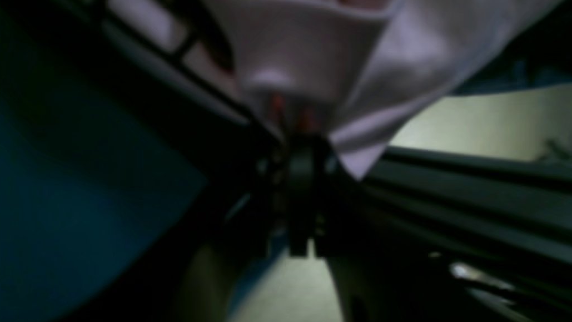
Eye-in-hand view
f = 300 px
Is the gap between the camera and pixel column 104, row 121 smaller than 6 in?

yep

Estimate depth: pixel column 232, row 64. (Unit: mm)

101 mm

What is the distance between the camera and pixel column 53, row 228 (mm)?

89 mm

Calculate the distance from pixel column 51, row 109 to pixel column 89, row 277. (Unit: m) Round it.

0.05 m

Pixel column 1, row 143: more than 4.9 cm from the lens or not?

yep

